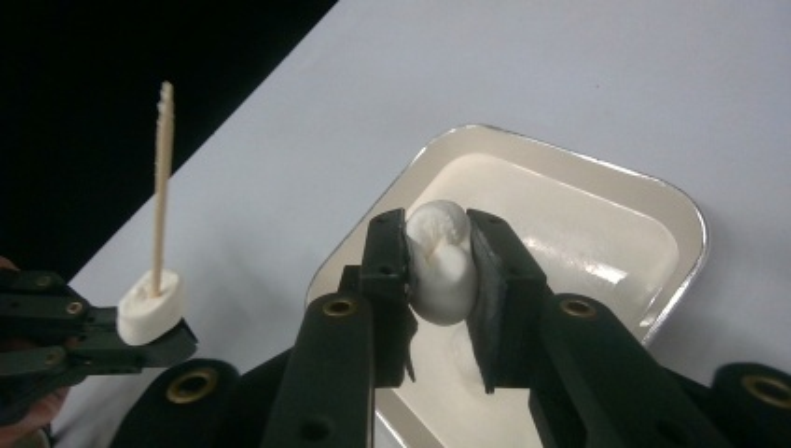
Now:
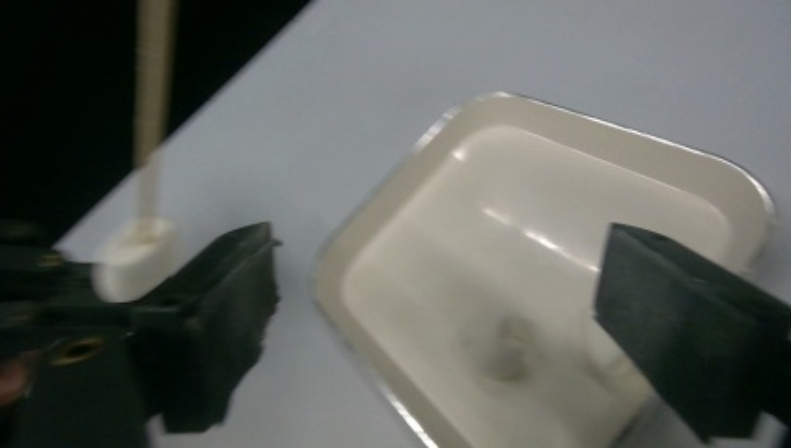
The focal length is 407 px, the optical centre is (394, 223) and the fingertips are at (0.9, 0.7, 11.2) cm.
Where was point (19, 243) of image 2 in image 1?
[44, 293]
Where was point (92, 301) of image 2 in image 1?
[114, 344]
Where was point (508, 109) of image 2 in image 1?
[482, 139]
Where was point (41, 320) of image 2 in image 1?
[71, 361]
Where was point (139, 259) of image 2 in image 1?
[150, 311]
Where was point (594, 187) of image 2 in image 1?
[562, 212]
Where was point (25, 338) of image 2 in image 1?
[58, 378]
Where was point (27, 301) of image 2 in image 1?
[56, 346]
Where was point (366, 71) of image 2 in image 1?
[356, 104]
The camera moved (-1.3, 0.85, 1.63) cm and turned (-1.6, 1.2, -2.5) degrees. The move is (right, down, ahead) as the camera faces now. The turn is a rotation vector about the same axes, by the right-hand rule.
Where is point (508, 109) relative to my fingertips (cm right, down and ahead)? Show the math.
In image 1: (482, 139)
Lens distortion: small
With the camera's turn undone = (482, 139) rotated by (1.6, -1.2, 2.5) degrees = (477, 131)
Parallax in x = 477 − 508 = -31 px
Pixels from centre = 477 − 394 = 83 px
Depth = (focal length × move right − pixels from centre × move ahead) ÷ parallax = (407 × (-1.3) − 83 × 1.63) ÷ (-31) = (-529.1 − 135.29) ÷ (-31) = -664.39 ÷ (-31) = 21.4 cm
Right of the camera = (x − centre x) × depth ÷ focal length = (508 − 394) × 21.4 ÷ 407 = 6.0 cm
Down from the camera = (y − centre y) × depth ÷ focal length = (109 − 223) × 21.4 ÷ 407 = -6.0 cm
Offset = (right, down, depth) − fingertips = (6.0, -6.0, 21.4) − (0.9, 0.7, 11.2) = (5.1, -6.7, 10.2) cm
Between the fingers? no
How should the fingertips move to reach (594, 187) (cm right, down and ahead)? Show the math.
In image 1: (562, 212)
Lens distortion: small
With the camera's turn undone = (562, 212) rotated by (1.6, -1.2, 2.5) degrees = (553, 208)
Parallax in x = 553 − 594 = -41 px
Pixels from centre = 553 − 394 = 159 px
Depth = (focal length × move right − pixels from centre × move ahead) ÷ parallax = (407 × (-1.3) − 159 × 1.63) ÷ (-41) = (-529.1 − 259.17) ÷ (-41) = -788.27 ÷ (-41) = 19.2 cm
Right of the camera = (x − centre x) × depth ÷ focal length = (594 − 394) × 19.2 ÷ 407 = 9.4 cm
Down from the camera = (y − centre y) × depth ÷ focal length = (187 − 223) × 19.2 ÷ 407 = -1.7 cm
Offset = (right, down, depth) − fingertips = (9.4, -1.7, 19.2) − (0.9, 0.7, 11.2) = (8.5, -2.4, 8.0) cm
Between the fingers? no
